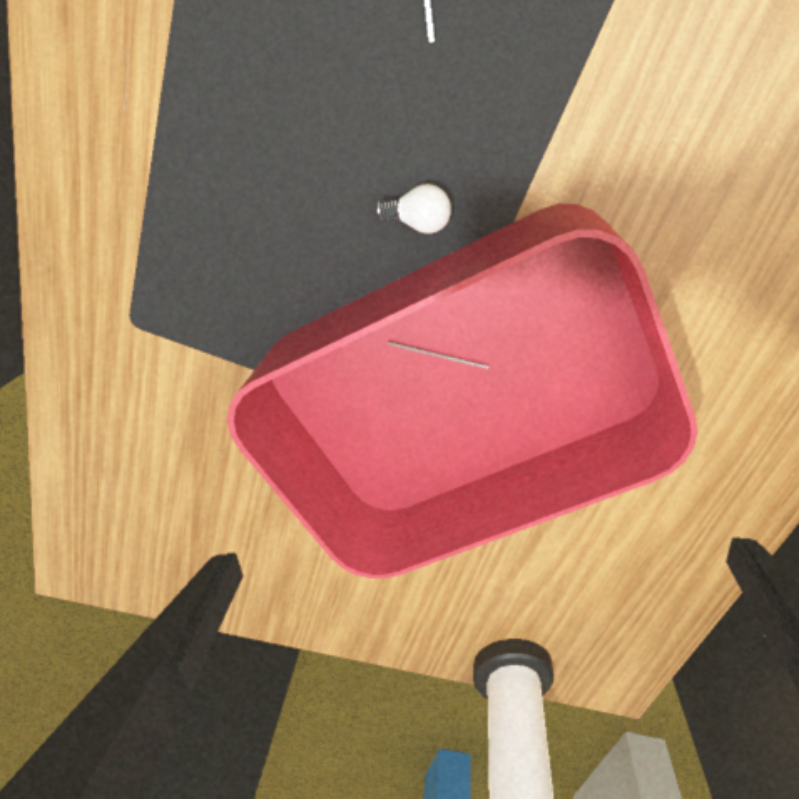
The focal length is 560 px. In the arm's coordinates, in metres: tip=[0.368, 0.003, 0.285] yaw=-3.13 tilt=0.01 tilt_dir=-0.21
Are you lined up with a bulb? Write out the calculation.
Bulb: pixel (418, 209)
Spot straight below the gripper: (477, 225)
Offset right in the picture ~ -0.038 m
Offset up in the picture ~ 0.017 m
Picture right, in the arm's axes = (cos(yaw), sin(yaw)) = (cos(-3.13), sin(-3.13)) = (-1.000, -0.012)
Picture up, in the arm's axes = (-sin(yaw), cos(yaw)) = (0.012, -1.000)
Move = offset right * picture right + offset up * picture up = -0.038 * (-1.000, -0.012) + 0.017 * (0.012, -1.000) = (0.038, -0.017) m
New position = tip + move = (0.368, 0.003) + (0.038, -0.017) = (0.406, -0.014) m
Length of the move = sqrt(0.038**2 + (-0.017)**2) = 0.042 m
Lined up (within 0.02 m)? 0.042 >= 0.02, so no
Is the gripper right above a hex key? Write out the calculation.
Hex key: pixel (428, 19)
Spot straight below the gripper: (477, 225)
Offset right in the picture ~ -0.026 m
Offset up in the picture ~ 0.122 m
Picture right, in the arm's axes = (cos(yaw), sin(yaw)) = (cos(-3.13), sin(-3.13)) = (-1.000, -0.012)
Picture up, in the arm's axes = (-sin(yaw), cos(yaw)) = (0.012, -1.000)
Move = offset right * picture right + offset up * picture up = -0.026 * (-1.000, -0.012) + 0.122 * (0.012, -1.000) = (0.027, -0.122) m
New position = tip + move = (0.368, 0.003) + (0.027, -0.122) = (0.395, -0.119) m
Length of the move = sqrt(0.027**2 + (-0.122)**2) = 0.125 m
Lined up (within 0.02 m)? 0.125 >= 0.02, so no
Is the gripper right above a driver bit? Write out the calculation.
Driver bit: pixel (438, 355)
Spot straight below the gripper: (477, 225)
Offset right in the picture ~ -0.032 m
Offset up in the picture ~ -0.097 m
Picture right, in the arm's axes = (cos(yaw), sin(yaw)) = (cos(-3.13), sin(-3.13)) = (-1.000, -0.012)
Picture up, in the arm's axes = (-sin(yaw), cos(yaw)) = (0.012, -1.000)
Move = offset right * picture right + offset up * picture up = -0.032 * (-1.000, -0.012) + (-0.097) * (0.012, -1.000) = (0.031, 0.097) m
New position = tip + move = (0.368, 0.003) + (0.031, 0.097) = (0.399, 0.100) m
Length of the move = sqrt(0.031**2 + 0.097**2) = 0.102 m
Lined up (within 0.02 m)? 0.102 >= 0.02, so no
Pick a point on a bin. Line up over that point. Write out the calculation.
Bin: pixel (463, 430)
Spot straight below the gripper: (477, 225)
Offset right in the picture ~ -0.016 m
Offset up in the picture ~ -0.170 m
Picture right, in the arm's axes = (cos(yaw), sin(yaw)) = (cos(-3.13), sin(-3.13)) = (-1.000, -0.012)
Picture up, in the arm's axes = (-sin(yaw), cos(yaw)) = (0.012, -1.000)
Move = offset right * picture right + offset up * picture up = -0.016 * (-1.000, -0.012) + (-0.170) * (0.012, -1.000) = (0.014, 0.170) m
New position = tip + move = (0.368, 0.003) + (0.014, 0.170) = (0.382, 0.173) m
Length of the move = sqrt(0.014**2 + 0.170**2) = 0.171 m
Already lined up (within 0.02 m)? 0.171 >= 0.02, so no
